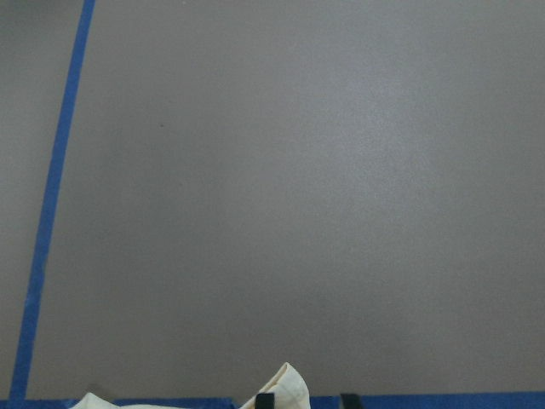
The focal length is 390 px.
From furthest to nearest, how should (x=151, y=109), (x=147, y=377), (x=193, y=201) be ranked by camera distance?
(x=151, y=109) → (x=193, y=201) → (x=147, y=377)

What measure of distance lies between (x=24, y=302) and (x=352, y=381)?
0.210 metres

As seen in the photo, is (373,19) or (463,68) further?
(373,19)

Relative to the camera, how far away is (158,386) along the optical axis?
0.230m

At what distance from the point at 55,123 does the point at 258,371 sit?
0.232 m

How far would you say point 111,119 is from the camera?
0.971ft

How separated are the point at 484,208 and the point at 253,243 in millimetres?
154

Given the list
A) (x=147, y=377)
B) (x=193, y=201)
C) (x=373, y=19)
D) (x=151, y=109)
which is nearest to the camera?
(x=147, y=377)

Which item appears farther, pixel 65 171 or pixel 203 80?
pixel 203 80

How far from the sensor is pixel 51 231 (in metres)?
0.267

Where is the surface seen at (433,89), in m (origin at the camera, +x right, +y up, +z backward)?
(0.119, 0.085, -0.293)

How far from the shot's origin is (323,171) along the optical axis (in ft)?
0.897

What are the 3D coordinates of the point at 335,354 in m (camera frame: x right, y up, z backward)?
(0.037, -0.089, -0.232)

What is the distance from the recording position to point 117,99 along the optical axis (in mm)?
302

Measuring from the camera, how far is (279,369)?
22.9cm

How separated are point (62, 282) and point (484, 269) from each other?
0.880 feet

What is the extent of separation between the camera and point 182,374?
0.759 feet

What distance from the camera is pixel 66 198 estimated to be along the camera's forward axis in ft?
0.902

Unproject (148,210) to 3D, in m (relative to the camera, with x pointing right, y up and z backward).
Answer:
(-0.085, -0.005, -0.269)

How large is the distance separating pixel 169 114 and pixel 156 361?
0.172 meters

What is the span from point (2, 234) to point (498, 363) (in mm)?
324

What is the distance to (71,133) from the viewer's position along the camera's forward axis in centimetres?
29.3
